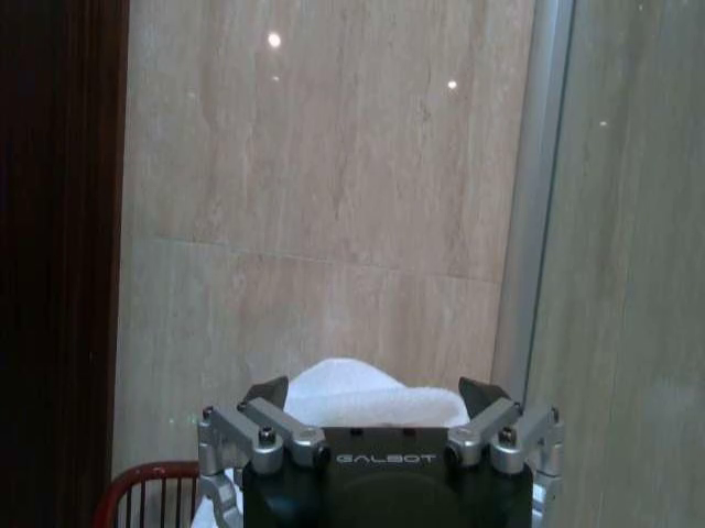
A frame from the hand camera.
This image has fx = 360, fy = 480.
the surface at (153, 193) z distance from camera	41.0cm
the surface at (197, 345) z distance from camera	43.4cm
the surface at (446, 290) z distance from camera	49.7cm
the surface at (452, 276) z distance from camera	49.7cm
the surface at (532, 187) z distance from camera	47.5cm
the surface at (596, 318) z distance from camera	49.6cm
